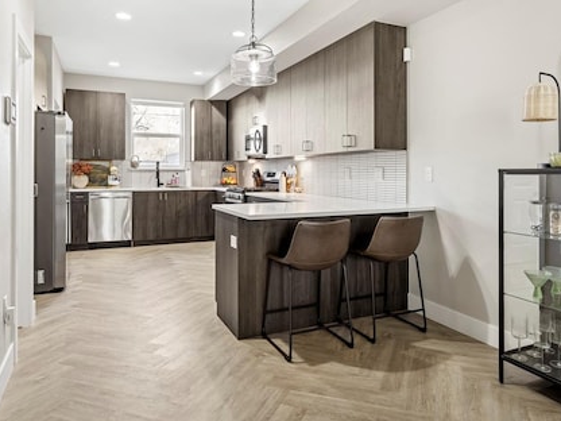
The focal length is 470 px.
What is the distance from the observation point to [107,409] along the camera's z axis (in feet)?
7.91

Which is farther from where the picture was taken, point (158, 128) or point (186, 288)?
point (158, 128)

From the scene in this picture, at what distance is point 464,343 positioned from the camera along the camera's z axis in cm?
327

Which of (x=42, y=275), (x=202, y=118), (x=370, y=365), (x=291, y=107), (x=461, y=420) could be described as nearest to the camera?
(x=461, y=420)

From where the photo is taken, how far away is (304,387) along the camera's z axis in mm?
2617

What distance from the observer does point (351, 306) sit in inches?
151

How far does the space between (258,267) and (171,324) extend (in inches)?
35.0

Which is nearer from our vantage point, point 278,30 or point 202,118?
point 278,30

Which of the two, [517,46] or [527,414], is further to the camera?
[517,46]

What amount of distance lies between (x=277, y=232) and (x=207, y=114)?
5355mm

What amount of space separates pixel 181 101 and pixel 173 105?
0.53 feet

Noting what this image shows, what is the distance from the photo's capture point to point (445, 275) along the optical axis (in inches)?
145

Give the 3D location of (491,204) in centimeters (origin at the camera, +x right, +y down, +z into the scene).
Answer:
(149, -4, 324)

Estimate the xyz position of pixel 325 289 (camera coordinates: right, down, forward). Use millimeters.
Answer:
(362, 626, 3707)

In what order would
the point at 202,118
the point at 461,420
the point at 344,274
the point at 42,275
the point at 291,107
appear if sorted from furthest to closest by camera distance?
the point at 202,118, the point at 291,107, the point at 42,275, the point at 344,274, the point at 461,420

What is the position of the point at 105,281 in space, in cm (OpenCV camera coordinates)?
(-189, 77, 523)

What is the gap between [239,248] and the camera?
3383 mm

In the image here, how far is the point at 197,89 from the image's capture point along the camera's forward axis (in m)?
8.62

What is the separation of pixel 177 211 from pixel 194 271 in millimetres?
2419

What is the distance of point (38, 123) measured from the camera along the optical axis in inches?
178

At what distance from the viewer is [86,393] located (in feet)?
8.50

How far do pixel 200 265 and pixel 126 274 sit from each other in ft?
3.01

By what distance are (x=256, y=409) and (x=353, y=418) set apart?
489mm
